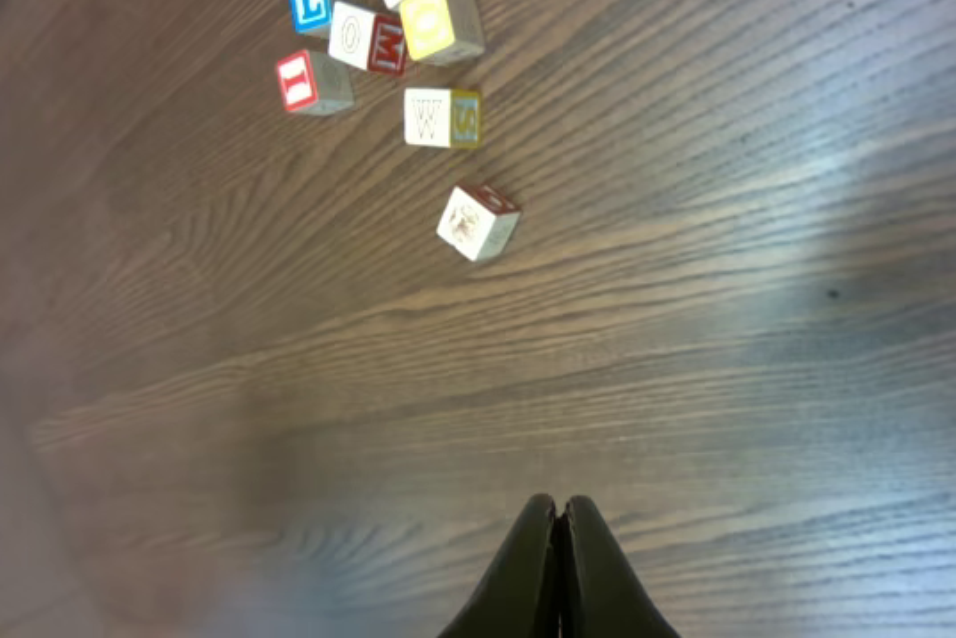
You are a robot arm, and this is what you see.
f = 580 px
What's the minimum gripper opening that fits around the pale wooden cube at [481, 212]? 3.8 centimeters
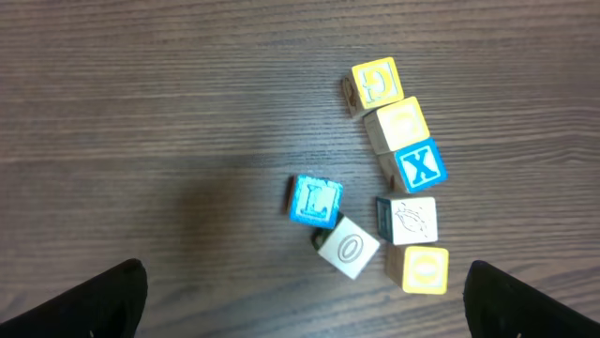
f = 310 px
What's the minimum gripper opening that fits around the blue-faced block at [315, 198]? 3.2 centimeters
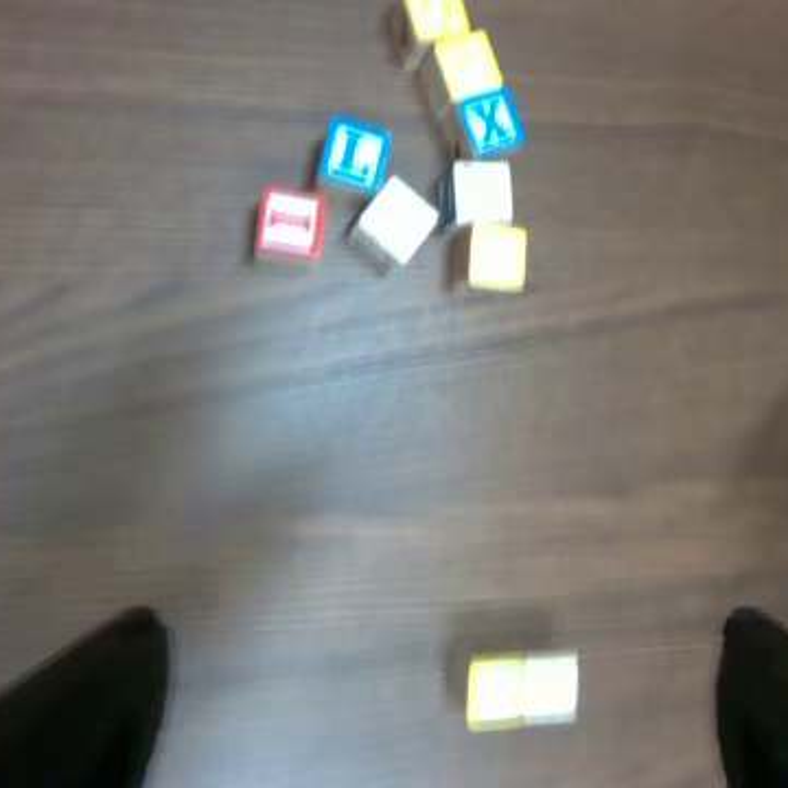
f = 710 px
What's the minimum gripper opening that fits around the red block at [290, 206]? 3.0 centimeters
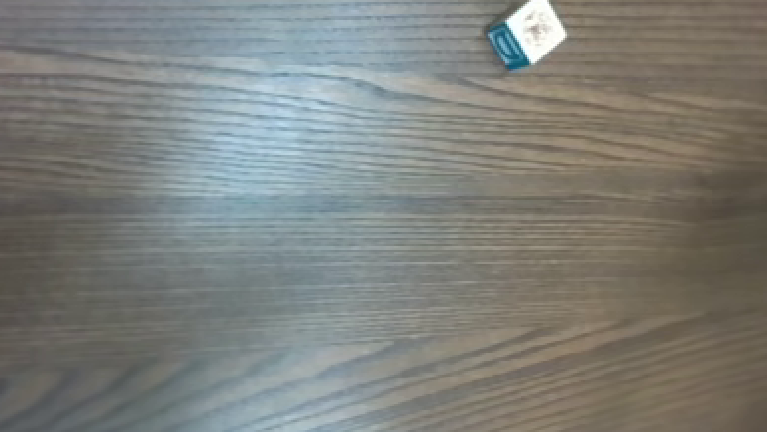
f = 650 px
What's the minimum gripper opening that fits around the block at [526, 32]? 3.9 centimeters
